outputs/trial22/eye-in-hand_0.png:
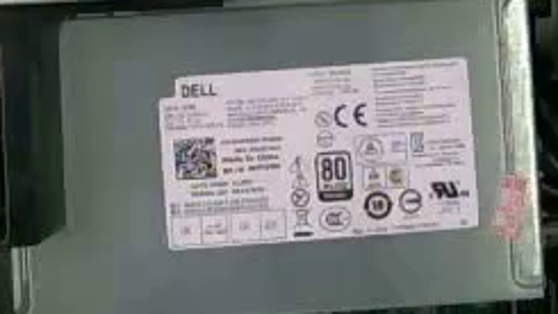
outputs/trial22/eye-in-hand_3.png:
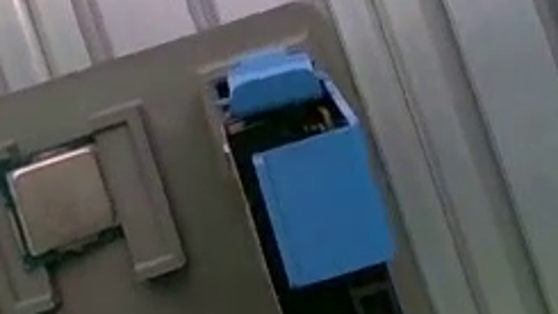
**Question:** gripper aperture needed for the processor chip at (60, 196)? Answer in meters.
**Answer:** about 0.031 meters

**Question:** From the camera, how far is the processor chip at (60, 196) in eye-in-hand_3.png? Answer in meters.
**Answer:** about 0.307 meters

